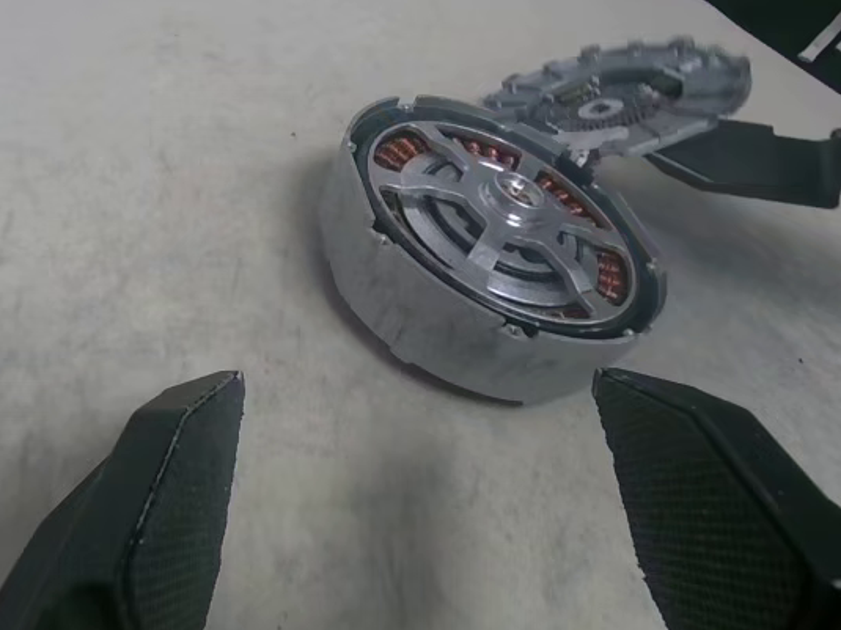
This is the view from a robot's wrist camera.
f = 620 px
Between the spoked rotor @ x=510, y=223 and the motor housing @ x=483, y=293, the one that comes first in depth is the motor housing.
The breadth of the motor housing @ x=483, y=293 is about 0.086 m.
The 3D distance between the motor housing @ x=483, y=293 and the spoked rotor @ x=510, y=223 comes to 0.031 m.
